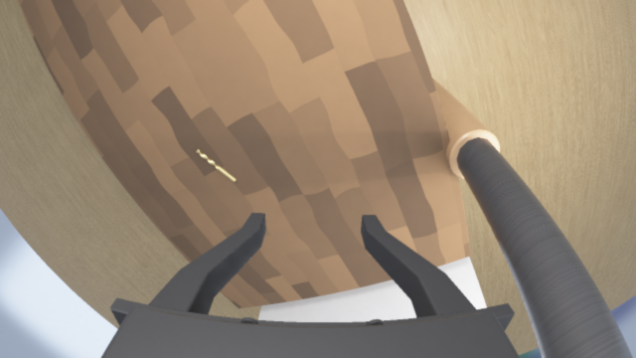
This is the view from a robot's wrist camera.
Q1. Camera distance of point (599,33)? Measure in mm.
A1. 840 mm.

Q2. Find the distance between point (569,183) and the camera. Measure in mm.
A2. 1354 mm.

Q3. which of point (488,254) and point (323,291) does the camera see from farther away
A3. Point (488,254).

